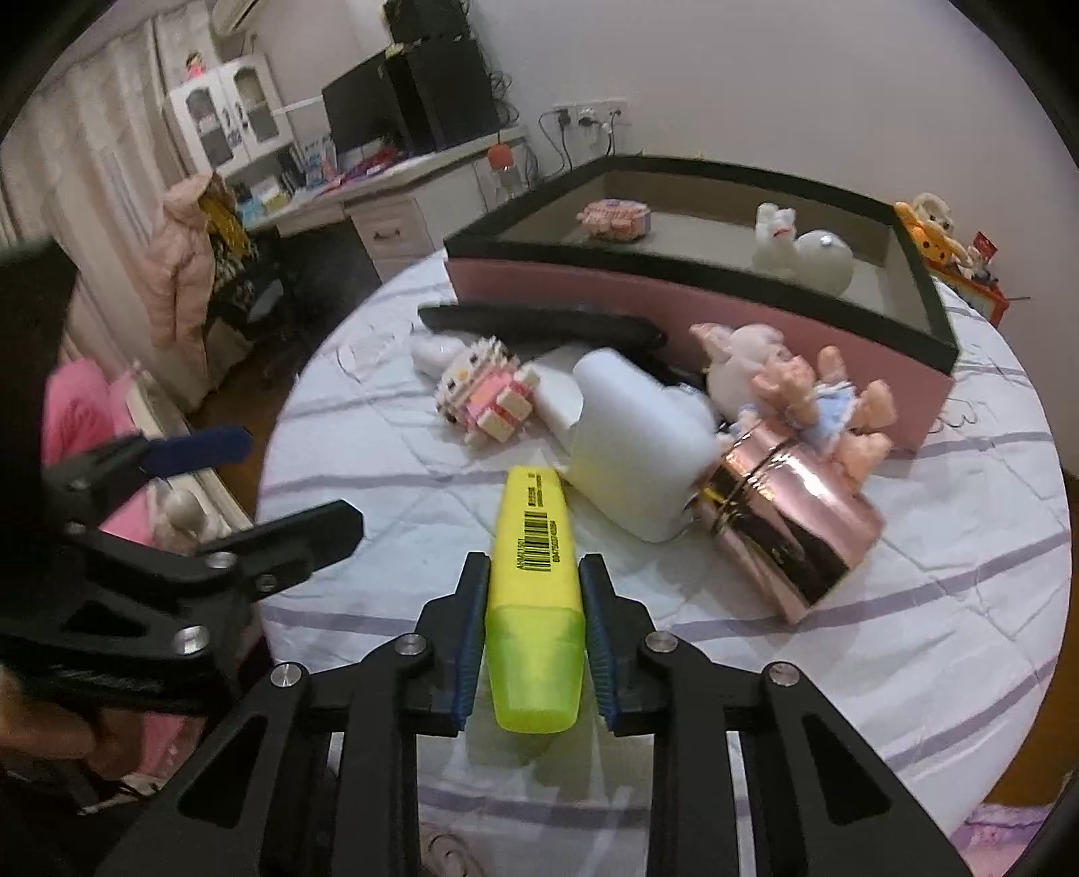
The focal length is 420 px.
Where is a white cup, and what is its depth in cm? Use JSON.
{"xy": [641, 444], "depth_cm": 12.4}
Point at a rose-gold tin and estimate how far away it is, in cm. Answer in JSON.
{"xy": [796, 519], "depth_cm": 9.8}
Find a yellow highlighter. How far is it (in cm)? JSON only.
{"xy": [532, 579], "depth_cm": 10.5}
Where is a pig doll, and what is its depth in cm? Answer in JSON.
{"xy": [802, 391], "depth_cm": 11.4}
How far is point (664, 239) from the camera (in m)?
0.286
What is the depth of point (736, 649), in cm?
11.0
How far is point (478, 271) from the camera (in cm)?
22.7
